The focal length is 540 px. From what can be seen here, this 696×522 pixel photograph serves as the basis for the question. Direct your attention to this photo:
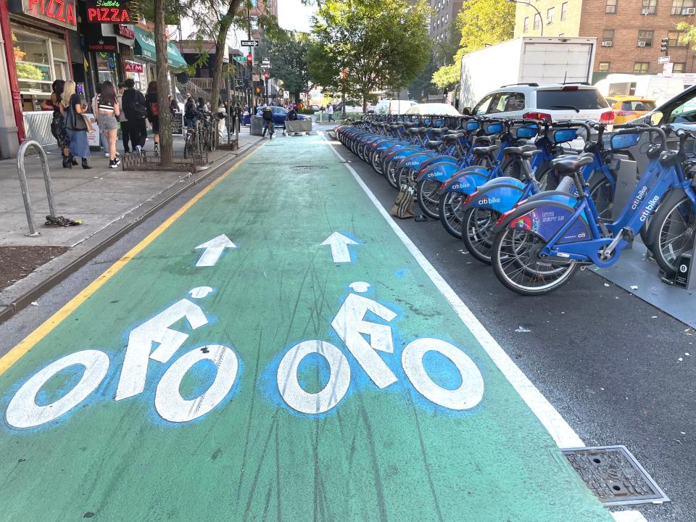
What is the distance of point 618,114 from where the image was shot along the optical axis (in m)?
24.6

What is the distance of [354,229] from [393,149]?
13.5 feet

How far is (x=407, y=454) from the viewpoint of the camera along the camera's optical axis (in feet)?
9.12

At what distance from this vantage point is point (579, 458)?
9.08ft

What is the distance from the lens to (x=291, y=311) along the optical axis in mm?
4609

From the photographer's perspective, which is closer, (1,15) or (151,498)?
(151,498)

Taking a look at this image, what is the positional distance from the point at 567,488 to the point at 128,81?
50.1 ft

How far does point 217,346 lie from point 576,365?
2550mm

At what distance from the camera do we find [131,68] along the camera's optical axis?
23.5 m

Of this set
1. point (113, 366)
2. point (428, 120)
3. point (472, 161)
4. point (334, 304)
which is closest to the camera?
point (113, 366)

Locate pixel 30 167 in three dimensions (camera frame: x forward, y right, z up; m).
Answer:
(12.91, -7.60, 2.23)

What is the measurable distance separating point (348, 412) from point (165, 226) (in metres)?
5.57

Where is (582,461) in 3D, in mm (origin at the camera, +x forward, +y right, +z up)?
(2748, 1193, -1019)

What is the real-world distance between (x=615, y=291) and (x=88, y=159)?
45.7 feet

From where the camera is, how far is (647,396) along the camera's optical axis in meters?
3.36

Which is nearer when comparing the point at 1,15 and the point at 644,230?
the point at 644,230

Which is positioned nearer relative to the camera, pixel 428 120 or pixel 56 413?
pixel 56 413

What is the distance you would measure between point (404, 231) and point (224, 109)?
72.1 feet

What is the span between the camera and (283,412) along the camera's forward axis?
3.15 meters

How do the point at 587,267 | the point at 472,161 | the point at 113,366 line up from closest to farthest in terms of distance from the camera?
the point at 113,366, the point at 587,267, the point at 472,161

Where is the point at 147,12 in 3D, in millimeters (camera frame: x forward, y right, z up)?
(17922, -6649, 8236)

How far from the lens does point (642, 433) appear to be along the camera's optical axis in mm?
2988

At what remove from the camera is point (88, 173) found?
1207 centimetres
